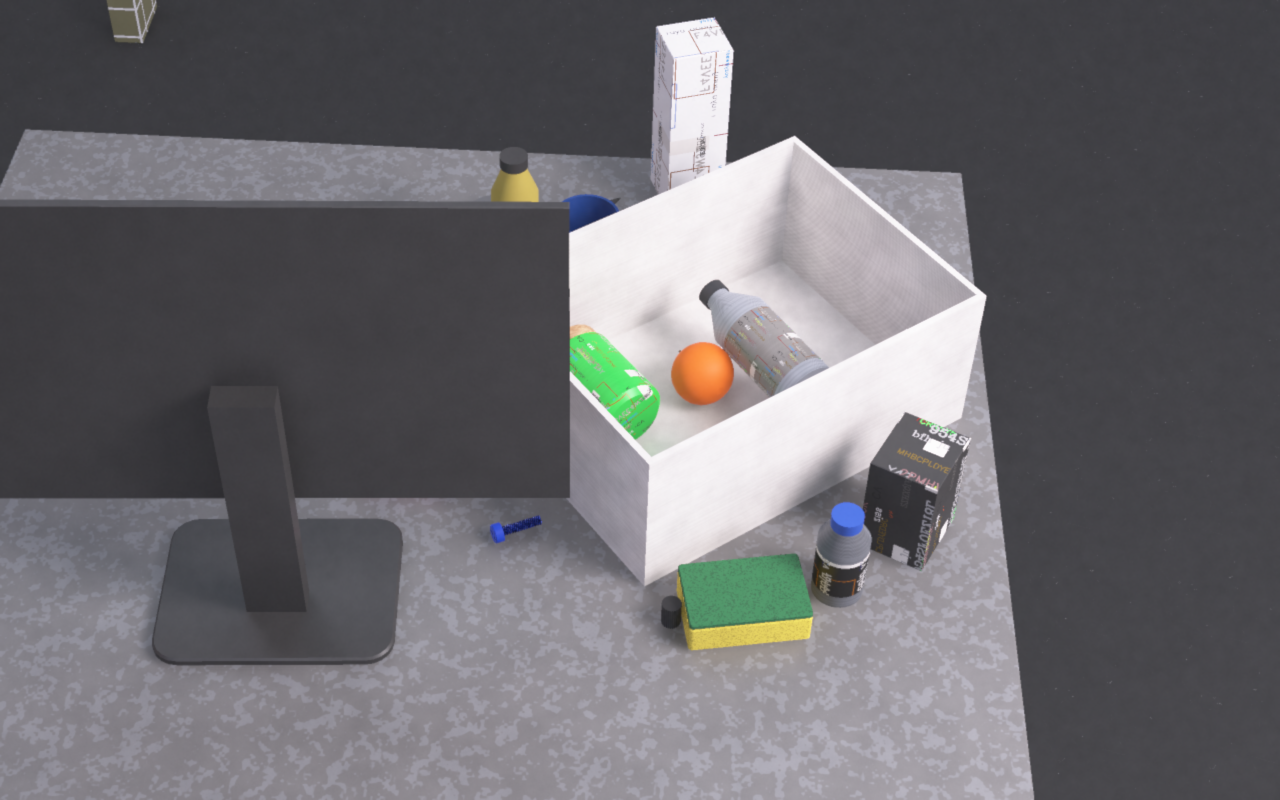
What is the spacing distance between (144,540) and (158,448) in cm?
22.1

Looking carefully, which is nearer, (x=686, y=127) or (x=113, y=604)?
(x=113, y=604)

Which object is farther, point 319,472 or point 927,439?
point 927,439

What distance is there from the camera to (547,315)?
1.560 metres

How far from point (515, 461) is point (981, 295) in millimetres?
503

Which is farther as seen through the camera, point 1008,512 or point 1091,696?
point 1008,512

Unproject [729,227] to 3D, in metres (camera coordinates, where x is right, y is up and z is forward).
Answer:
(0.096, 0.184, 2.060)

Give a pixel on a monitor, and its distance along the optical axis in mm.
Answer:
(283, 391), 1614 mm

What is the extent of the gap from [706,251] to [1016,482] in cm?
94.6

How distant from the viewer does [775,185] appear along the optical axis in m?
2.063

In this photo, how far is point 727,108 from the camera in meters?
2.129

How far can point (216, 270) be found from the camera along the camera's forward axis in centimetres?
151.7

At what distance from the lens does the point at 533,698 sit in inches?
68.22

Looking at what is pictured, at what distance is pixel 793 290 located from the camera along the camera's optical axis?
83.45 inches

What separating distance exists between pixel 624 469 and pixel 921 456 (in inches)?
10.97

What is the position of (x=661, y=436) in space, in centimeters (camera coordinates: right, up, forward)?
(2.2, -3.7, 196.0)

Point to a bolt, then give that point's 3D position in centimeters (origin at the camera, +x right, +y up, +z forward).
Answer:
[512, 528], at (-12.3, -12.4, 185.6)

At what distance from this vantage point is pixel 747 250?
2105mm

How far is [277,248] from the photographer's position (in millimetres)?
1502
